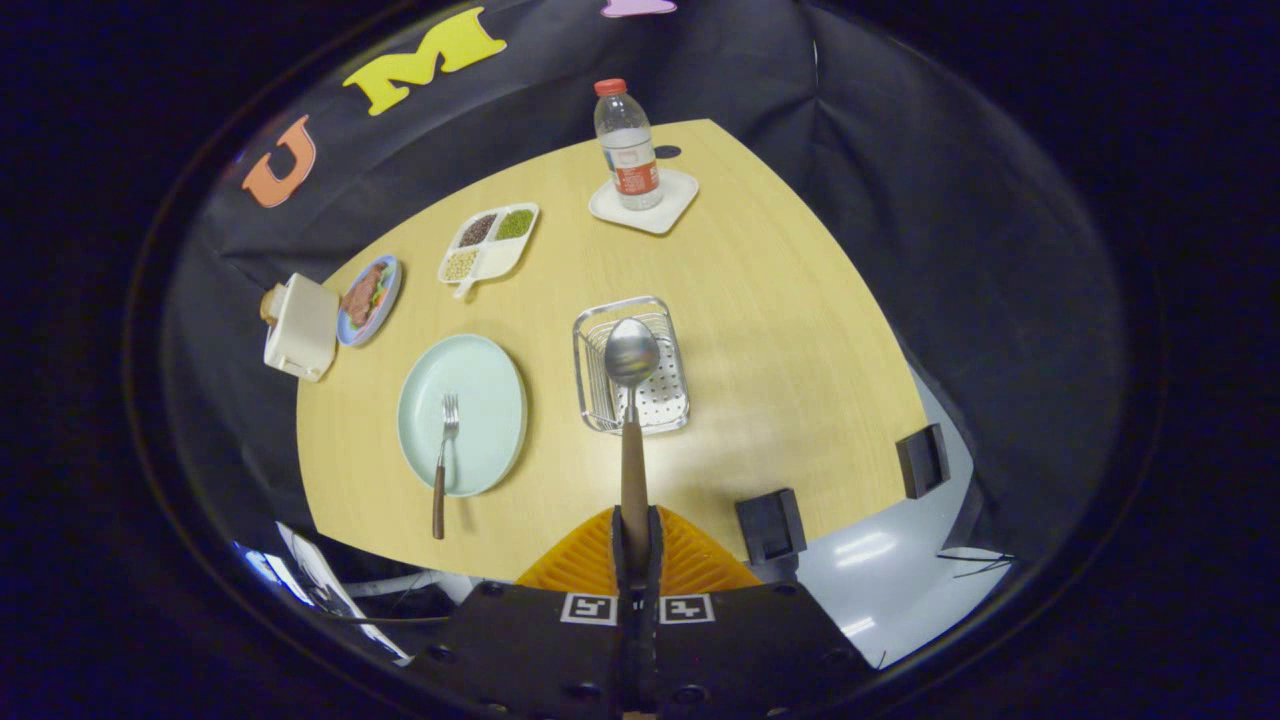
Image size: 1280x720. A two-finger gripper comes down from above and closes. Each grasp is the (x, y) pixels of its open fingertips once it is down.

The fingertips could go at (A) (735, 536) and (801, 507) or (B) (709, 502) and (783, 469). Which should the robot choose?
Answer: A

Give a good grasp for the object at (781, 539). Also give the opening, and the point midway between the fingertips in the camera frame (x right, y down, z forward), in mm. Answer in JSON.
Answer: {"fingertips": [[730, 535], [806, 513]], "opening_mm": 75, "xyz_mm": [109, 164, 244]}

